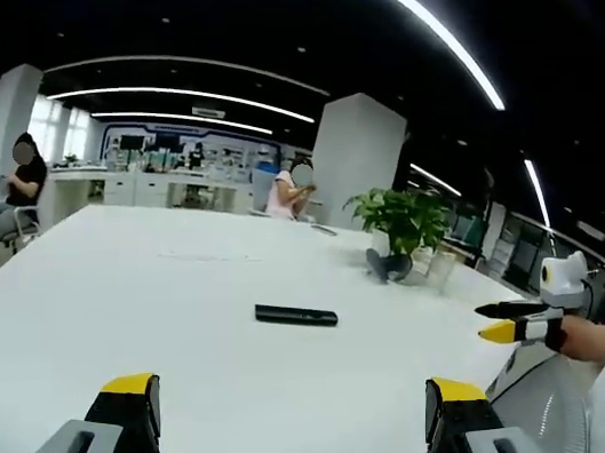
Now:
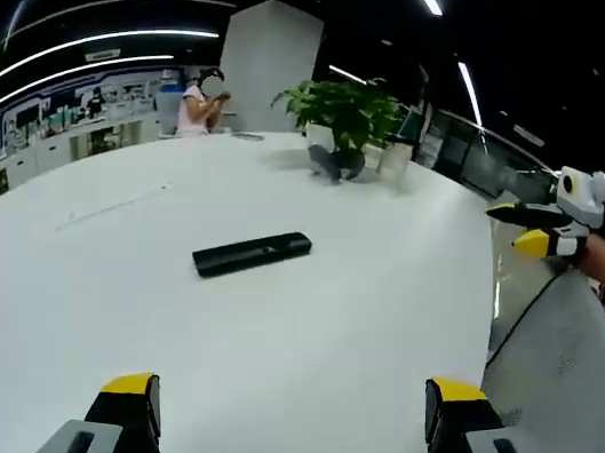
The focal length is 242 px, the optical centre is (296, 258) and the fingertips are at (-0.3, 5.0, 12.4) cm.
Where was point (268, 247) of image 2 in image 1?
[307, 315]
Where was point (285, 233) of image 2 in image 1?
[323, 310]
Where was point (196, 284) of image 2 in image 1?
[250, 323]
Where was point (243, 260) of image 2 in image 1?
[287, 318]
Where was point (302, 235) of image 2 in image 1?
[334, 314]
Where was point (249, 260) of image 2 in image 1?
[292, 319]
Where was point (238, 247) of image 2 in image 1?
[287, 310]
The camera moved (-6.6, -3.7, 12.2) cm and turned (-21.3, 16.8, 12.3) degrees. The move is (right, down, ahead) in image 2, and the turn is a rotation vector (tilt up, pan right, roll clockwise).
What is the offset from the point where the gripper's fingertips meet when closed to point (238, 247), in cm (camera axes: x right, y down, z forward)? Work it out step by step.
Same point in image 1: (287, 310)
Lens distortion: too large to triangulate
Depth ≈ 29.0 cm
Right of the camera = (x − centre x) × depth / focal length = (238 − 296) × 29.0 / 242 = -7.0 cm
Down from the camera = (y − centre y) × depth / focal length = (247 − 258) × 29.0 / 242 = -1.3 cm
Offset = (right, down, depth) − fingertips = (-7.0, -1.3, 29.0) − (-0.3, 5.0, 12.4) = (-6.7, -6.3, 16.6) cm
Between the fingers? no
